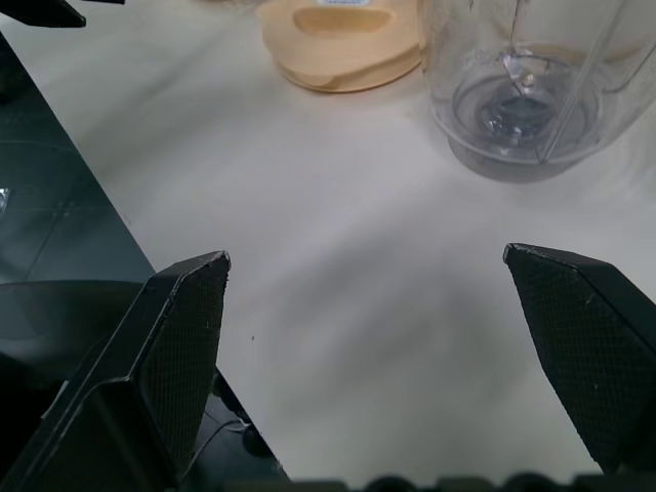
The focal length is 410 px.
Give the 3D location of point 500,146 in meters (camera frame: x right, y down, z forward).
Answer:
(0.087, -0.048, 0.197)

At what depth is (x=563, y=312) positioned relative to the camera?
7.7cm

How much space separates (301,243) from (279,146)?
0.077m

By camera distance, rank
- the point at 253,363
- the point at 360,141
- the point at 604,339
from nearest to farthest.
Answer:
the point at 604,339
the point at 253,363
the point at 360,141

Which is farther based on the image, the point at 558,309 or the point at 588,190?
the point at 588,190

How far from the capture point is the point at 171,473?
2.54 inches

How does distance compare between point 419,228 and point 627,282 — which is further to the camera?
point 419,228

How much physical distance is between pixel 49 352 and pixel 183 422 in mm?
300

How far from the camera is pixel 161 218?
0.238 meters

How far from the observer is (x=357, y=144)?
0.246m

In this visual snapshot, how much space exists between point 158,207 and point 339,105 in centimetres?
13.4

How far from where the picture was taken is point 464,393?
0.158m

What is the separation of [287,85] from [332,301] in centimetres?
17.5

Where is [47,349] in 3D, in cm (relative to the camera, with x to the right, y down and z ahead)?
(-20.8, 8.0, 30.0)

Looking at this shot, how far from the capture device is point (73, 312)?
0.324m

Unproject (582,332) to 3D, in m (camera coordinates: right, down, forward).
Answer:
(0.046, 0.016, 0.071)

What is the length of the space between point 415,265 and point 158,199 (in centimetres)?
16.0

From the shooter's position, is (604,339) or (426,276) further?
(426,276)

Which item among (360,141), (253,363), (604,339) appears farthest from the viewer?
(360,141)

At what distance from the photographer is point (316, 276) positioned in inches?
7.88

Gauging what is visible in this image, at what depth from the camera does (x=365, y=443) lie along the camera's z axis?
0.157 metres

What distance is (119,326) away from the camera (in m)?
0.064

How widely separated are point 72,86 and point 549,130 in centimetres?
36.4
